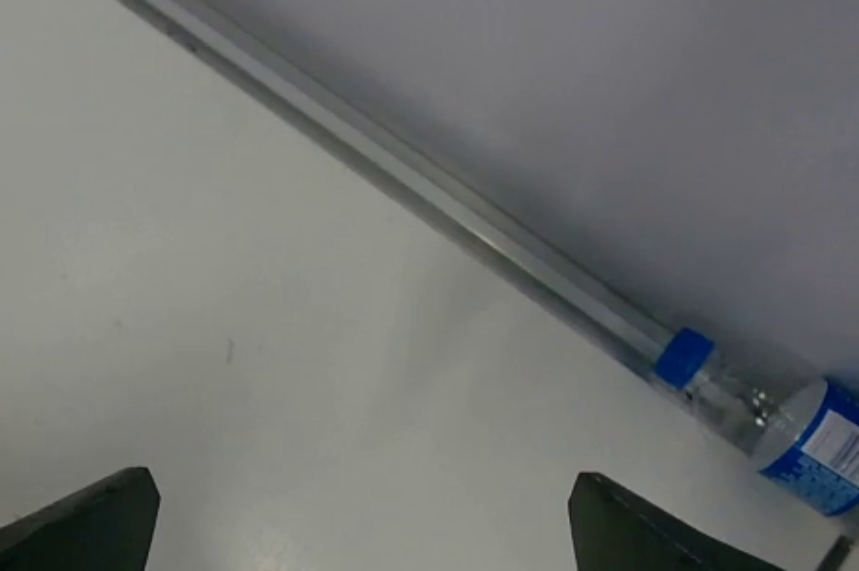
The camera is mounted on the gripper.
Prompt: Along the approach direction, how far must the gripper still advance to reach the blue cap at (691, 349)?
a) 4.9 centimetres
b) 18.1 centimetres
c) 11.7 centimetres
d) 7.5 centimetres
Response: b)

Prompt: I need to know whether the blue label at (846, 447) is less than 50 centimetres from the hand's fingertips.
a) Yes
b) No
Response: a)

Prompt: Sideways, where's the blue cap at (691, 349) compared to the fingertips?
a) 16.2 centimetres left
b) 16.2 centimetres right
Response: b)

